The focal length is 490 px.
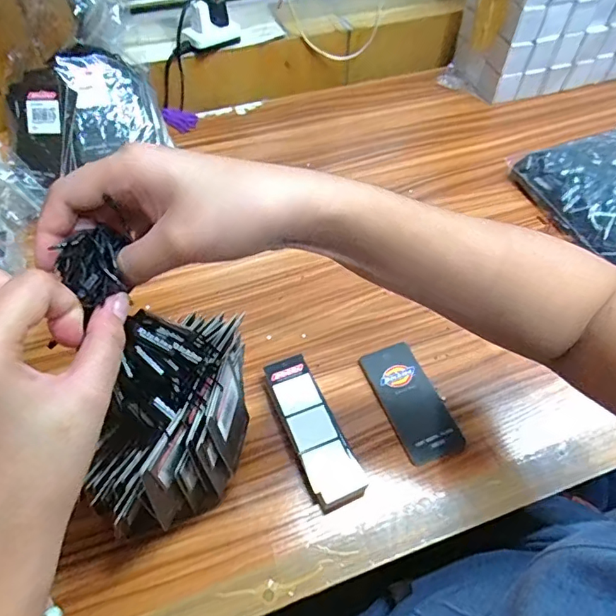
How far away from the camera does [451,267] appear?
27.8 cm

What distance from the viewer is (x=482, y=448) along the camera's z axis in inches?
16.67

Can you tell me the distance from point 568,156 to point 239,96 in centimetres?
45.4

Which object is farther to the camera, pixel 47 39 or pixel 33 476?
pixel 47 39

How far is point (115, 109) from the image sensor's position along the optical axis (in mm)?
540

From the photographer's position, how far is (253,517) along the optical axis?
0.385m

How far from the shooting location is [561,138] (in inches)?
27.88

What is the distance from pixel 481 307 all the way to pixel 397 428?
171 millimetres

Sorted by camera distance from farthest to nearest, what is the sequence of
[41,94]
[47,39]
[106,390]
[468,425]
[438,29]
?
[438,29] → [47,39] → [41,94] → [468,425] → [106,390]

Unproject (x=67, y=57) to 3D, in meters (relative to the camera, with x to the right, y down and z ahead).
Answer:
(-0.250, -0.260, 0.512)

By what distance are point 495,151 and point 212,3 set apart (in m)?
0.422

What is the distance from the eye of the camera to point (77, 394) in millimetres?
203

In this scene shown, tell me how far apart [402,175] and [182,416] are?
46.8cm

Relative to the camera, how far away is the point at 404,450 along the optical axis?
16.50 inches

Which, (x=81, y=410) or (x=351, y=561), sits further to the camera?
(x=351, y=561)

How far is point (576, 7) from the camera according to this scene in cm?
64.5

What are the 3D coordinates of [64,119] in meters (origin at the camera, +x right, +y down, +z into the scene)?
(-0.258, -0.200, 0.523)

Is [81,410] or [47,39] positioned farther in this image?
[47,39]

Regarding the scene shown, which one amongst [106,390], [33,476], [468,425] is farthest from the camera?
[468,425]

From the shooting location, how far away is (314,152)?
2.193 feet

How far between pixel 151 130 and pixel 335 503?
0.446 m

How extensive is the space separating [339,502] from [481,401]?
0.162 meters

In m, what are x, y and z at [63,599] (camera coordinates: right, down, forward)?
(-0.175, 0.209, 0.352)
